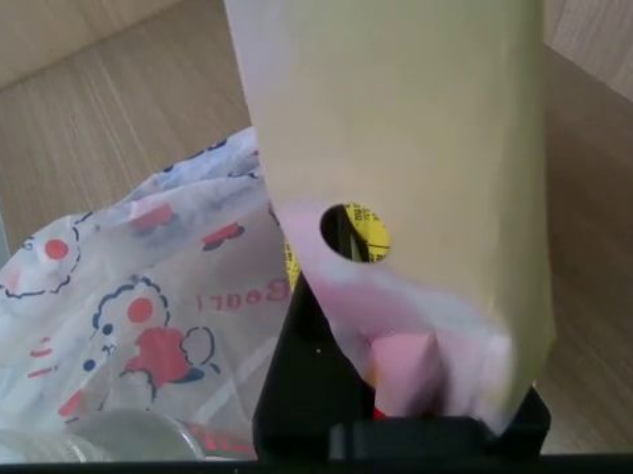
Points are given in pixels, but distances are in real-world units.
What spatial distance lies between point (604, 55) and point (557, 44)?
42 mm

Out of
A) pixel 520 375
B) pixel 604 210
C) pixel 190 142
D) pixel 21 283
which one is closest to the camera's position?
pixel 520 375

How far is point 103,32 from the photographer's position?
1.409 feet

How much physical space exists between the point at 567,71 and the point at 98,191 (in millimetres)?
383

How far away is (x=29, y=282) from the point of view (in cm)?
22.0

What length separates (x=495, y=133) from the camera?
49mm

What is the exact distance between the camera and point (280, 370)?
0.07 metres

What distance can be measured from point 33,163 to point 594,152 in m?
0.45

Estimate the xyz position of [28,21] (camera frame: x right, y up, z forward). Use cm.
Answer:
(-26.3, 19.7, 39.7)

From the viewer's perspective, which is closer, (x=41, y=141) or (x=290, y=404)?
(x=290, y=404)

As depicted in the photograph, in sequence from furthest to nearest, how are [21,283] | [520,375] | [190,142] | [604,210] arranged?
[190,142]
[604,210]
[21,283]
[520,375]

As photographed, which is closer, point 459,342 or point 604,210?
point 459,342

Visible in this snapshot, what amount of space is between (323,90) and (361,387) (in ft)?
0.16

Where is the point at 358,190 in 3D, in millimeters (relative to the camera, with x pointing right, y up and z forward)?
(6, 6, 59)

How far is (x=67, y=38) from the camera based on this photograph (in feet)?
1.38

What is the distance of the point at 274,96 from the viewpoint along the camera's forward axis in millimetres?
57

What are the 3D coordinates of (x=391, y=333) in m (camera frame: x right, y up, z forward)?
(0.012, -0.016, 0.069)

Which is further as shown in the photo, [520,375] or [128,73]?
[128,73]

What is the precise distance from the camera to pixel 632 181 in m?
0.28

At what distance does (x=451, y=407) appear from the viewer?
0.07m

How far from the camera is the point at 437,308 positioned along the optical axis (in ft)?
0.20

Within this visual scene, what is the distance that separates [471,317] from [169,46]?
1.428 feet
